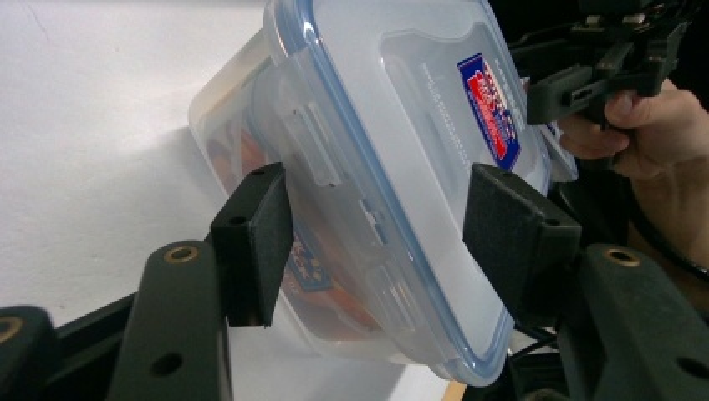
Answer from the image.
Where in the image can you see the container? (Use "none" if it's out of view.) x=393, y=126
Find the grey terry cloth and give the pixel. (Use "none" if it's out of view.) none
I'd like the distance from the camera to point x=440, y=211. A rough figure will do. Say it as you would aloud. Ten centimetres
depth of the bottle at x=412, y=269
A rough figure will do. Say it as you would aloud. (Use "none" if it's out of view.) none
